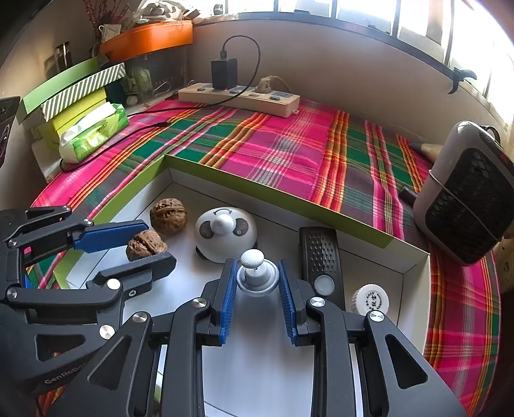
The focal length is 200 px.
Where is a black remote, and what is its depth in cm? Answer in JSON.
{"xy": [320, 261], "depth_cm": 11.5}
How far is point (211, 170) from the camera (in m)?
0.151
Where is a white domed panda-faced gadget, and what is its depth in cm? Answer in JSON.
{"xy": [225, 232], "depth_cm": 13.0}
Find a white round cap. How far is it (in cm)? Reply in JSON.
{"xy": [370, 297], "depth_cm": 10.2}
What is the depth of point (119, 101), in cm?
38.6
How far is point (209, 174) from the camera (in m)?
0.155
